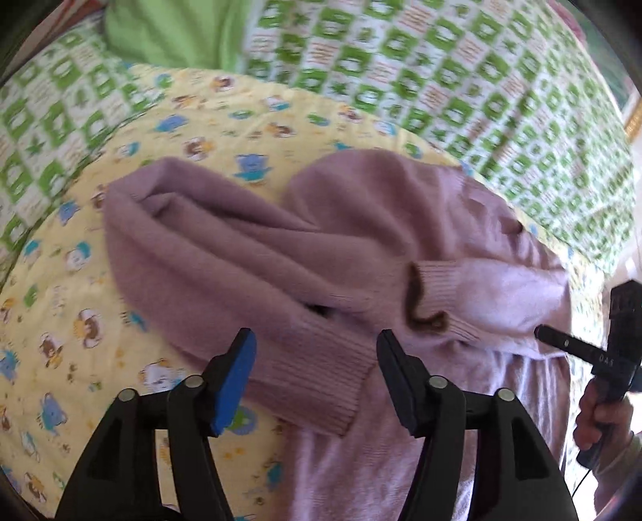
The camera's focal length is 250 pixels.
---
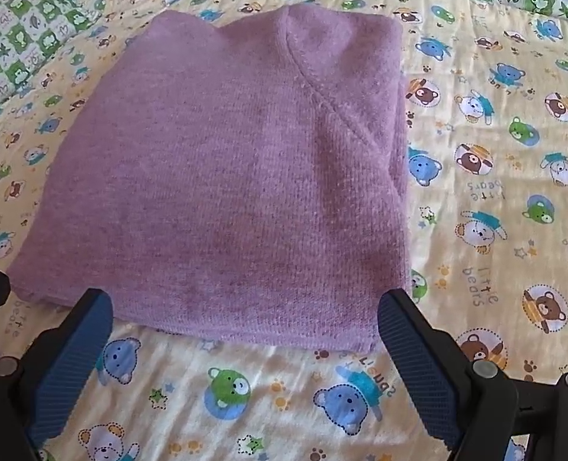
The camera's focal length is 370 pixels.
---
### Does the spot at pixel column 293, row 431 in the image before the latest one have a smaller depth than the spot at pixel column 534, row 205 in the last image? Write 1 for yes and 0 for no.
1

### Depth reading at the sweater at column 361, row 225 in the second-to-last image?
Approximately 19.3 cm.

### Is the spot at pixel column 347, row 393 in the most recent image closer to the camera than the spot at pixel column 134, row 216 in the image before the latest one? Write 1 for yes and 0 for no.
0

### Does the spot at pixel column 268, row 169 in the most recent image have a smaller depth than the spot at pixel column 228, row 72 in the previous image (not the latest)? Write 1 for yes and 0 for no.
1

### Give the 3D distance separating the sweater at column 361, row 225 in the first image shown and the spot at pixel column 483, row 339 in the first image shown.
Approximately 15.9 cm.

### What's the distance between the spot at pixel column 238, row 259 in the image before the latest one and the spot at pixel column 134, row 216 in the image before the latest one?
Approximately 7.7 cm.

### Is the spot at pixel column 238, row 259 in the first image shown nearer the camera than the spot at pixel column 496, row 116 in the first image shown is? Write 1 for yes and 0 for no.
1

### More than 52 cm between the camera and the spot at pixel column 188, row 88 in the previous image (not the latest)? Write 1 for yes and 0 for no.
0

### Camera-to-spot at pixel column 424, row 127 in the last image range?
Approximately 26.6 cm.

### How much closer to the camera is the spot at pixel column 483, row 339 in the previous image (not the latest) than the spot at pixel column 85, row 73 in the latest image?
20.2 cm.

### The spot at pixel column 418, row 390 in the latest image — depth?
Approximately 8.5 cm.

